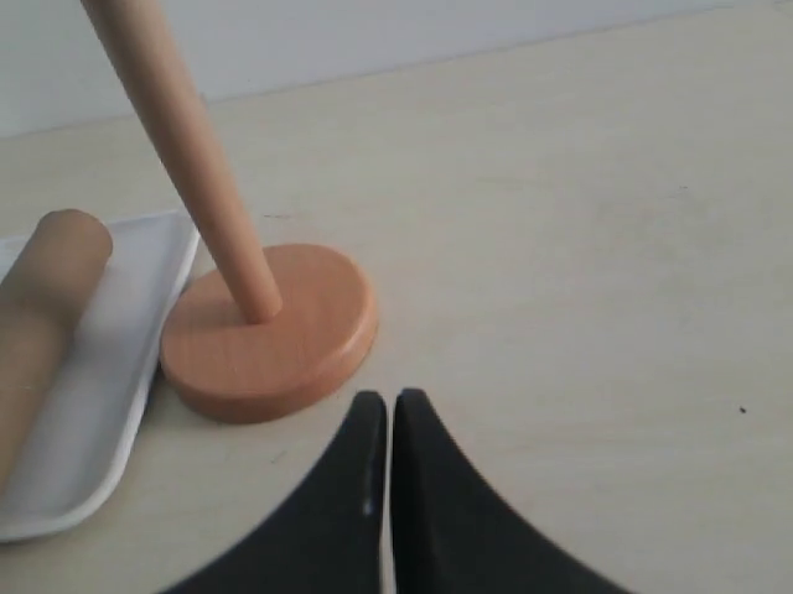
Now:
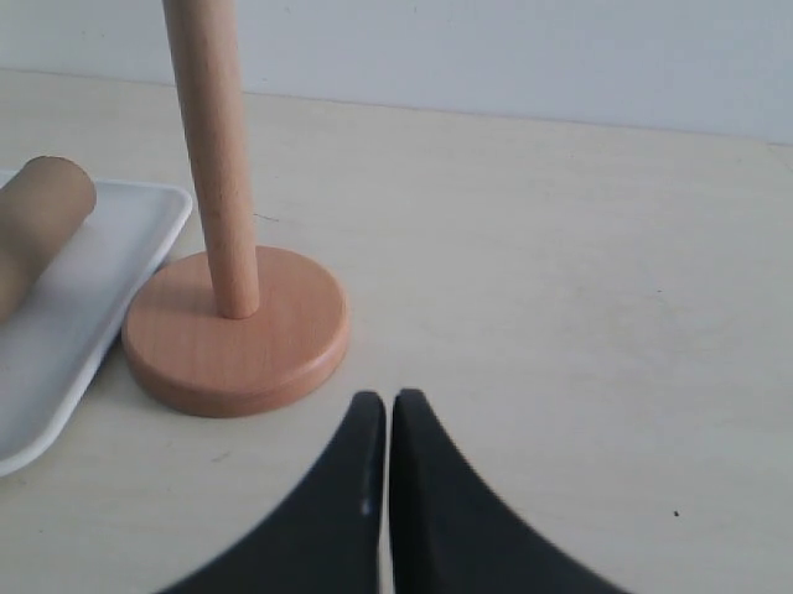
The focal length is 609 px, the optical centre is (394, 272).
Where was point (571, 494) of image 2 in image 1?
[629, 416]
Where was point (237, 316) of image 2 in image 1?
[263, 319]
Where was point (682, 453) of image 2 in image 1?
[738, 349]
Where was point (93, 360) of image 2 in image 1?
[141, 393]
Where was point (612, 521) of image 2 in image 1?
[676, 434]
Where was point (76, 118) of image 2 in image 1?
[79, 167]
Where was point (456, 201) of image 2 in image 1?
[458, 151]
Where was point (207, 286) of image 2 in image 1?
[229, 298]
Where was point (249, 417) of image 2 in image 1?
[297, 413]
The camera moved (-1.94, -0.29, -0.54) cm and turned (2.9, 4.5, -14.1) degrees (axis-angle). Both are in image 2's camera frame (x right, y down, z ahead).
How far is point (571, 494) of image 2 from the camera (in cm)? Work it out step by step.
Match in image 1: (629, 416)
Lens distortion: small
With the camera's turn undone = (629, 416) rotated by (-2.9, -4.5, 14.1) degrees = (534, 492)
Parallax in x = 534 - 571 = -37 px
Pixels from centre = 534 - 394 = 140 px
Depth = (focal length * move right - pixels from centre * move ahead) / parallax = (609 * (-1.94) - 140 * (-0.54)) / (-37) = (-1181.46 - (-75.6)) / (-37) = -1105.86 / (-37) = 29.9 cm
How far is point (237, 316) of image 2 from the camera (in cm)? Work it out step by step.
Match in image 1: (263, 319)
Lens distortion: small
With the camera's turn undone = (263, 319) rotated by (-2.9, -4.5, 14.1) degrees = (200, 311)
Parallax in x = 200 - 237 = -37 px
Pixels from centre = 200 - 394 = -194 px
Depth = (focal length * move right - pixels from centre * move ahead) / parallax = (609 * (-1.94) - (-194) * (-0.54)) / (-37) = (-1181.46 - 104.76) / (-37) = -1286.22 / (-37) = 34.8 cm
